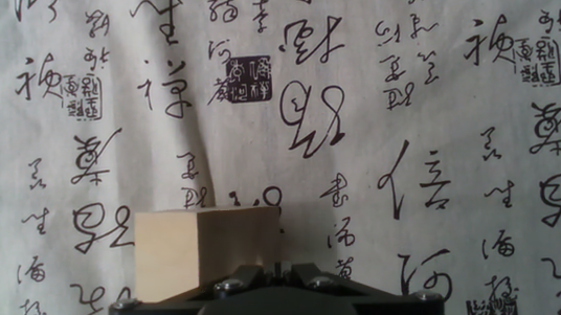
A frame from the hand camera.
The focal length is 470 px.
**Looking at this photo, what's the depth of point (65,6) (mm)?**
332mm

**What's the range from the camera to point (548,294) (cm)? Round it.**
30cm

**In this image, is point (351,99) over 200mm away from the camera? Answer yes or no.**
Yes

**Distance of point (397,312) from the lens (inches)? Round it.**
5in

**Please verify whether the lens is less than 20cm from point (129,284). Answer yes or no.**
No

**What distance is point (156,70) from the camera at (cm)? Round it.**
33cm

